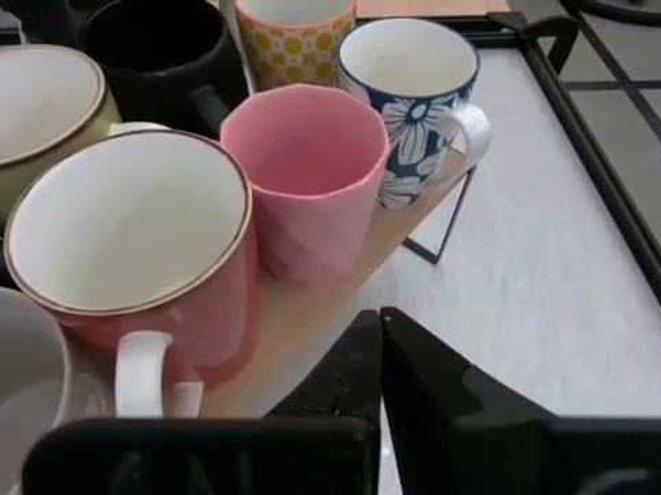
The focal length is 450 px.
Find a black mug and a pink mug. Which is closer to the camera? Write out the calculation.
Black mug: at (159, 43), depth ≈ 29.6 cm
Pink mug: at (303, 135), depth ≈ 25.9 cm
Depths: 25.9 < 29.6
Closer to the camera: pink mug
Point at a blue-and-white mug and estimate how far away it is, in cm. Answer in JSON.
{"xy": [406, 61], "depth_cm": 26.2}
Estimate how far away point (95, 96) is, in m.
0.216
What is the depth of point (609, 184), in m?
0.526
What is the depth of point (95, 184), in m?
0.182
